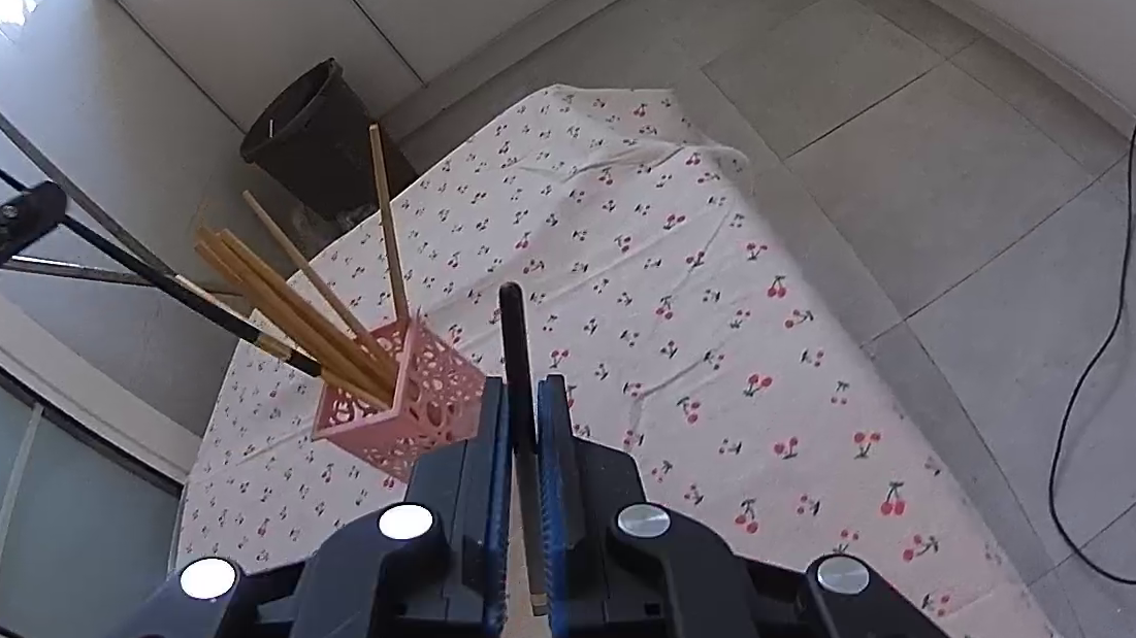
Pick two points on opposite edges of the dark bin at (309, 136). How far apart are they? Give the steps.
Real size: about 21.5 cm
Edge pixels: (293, 194), (362, 103)
Apparent size = sqrt((362 - 293)^2 + (194 - 103)^2) = 114 px
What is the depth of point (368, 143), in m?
1.158
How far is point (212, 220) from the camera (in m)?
1.088
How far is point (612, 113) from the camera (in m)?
0.614
